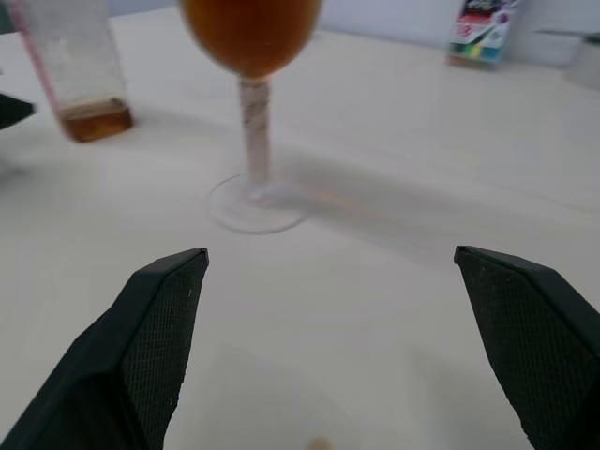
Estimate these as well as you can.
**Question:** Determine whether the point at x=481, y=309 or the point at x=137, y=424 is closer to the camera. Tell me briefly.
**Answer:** It's the point at x=137, y=424.

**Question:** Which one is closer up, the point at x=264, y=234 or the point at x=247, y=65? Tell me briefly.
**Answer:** Going with the point at x=247, y=65.

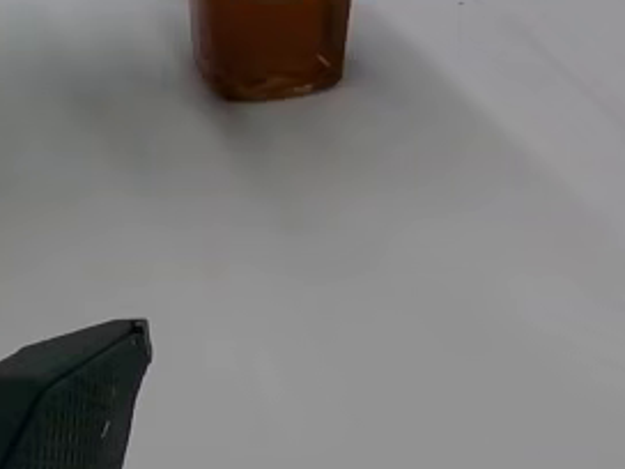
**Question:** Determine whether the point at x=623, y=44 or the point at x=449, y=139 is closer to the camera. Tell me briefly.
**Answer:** It's the point at x=449, y=139.

